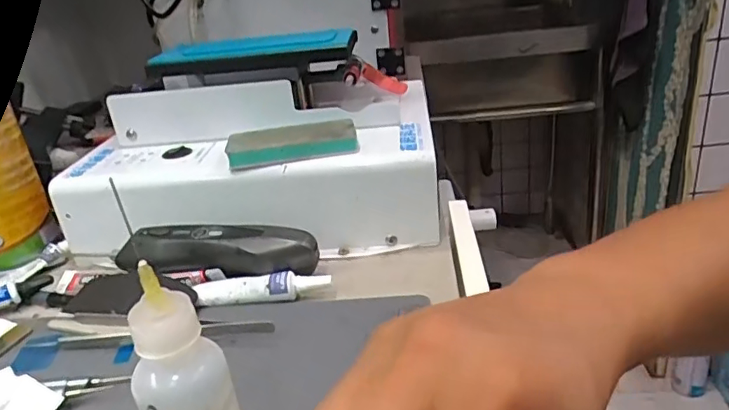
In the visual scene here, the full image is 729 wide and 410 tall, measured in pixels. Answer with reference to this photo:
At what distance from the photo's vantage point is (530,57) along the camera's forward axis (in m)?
1.32

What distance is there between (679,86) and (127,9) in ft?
3.44

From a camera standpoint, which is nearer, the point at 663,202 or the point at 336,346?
the point at 336,346

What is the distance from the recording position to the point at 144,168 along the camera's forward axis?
415 millimetres

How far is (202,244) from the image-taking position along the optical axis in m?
0.37

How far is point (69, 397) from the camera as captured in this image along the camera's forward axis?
28.1 centimetres

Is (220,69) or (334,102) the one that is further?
(334,102)

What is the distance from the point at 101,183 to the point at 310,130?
155 mm

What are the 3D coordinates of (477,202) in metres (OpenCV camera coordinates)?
(0.440, -0.010, 2.139)

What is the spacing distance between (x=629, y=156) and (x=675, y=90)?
0.779ft

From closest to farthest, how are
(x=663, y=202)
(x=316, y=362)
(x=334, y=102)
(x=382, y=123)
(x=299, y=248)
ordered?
(x=316, y=362) < (x=299, y=248) < (x=382, y=123) < (x=334, y=102) < (x=663, y=202)

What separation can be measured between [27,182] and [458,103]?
1.32m

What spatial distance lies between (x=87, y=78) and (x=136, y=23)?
0.14 meters

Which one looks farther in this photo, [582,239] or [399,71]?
[582,239]

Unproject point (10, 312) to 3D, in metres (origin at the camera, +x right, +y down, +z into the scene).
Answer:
(-0.243, 0.073, 0.378)

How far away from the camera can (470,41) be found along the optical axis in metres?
1.30

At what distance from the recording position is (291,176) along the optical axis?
38.7cm

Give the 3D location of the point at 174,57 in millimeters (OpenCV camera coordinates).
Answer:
(-151, -117, 437)

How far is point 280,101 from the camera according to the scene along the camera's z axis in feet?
1.44

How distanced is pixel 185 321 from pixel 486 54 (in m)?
1.26

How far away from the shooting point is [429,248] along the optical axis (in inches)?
15.64

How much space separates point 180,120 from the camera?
1.515 ft

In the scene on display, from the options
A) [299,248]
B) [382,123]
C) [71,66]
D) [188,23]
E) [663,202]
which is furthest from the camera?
[663,202]
